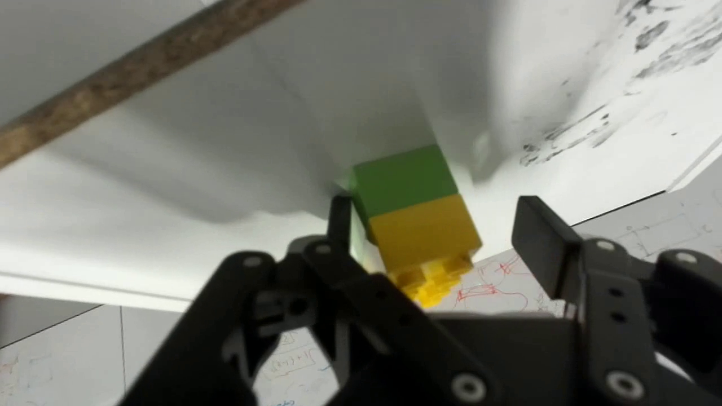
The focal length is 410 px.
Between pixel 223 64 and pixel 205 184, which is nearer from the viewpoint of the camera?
pixel 223 64

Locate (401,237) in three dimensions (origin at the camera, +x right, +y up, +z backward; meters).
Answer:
(0.013, -0.011, -0.139)

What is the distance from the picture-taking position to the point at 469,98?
5.67 inches

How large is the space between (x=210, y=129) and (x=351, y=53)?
4.7cm

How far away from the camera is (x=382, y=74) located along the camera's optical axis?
12.0 cm

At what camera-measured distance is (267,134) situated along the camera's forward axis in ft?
0.431

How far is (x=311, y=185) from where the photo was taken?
0.168 meters

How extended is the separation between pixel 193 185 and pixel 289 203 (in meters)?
0.043

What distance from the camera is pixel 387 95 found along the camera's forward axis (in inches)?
5.12

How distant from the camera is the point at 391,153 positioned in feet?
0.529

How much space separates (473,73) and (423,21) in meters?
0.032

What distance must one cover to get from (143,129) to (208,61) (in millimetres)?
31

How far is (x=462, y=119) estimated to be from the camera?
0.154 m

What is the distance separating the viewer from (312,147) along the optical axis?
0.472 ft

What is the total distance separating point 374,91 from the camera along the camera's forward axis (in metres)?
0.127

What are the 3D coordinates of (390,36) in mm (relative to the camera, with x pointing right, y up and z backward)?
(7, 44, -109)

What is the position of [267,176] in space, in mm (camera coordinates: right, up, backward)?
(-35, 11, -153)

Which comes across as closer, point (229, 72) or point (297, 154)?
point (229, 72)

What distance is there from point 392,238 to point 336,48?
0.063m
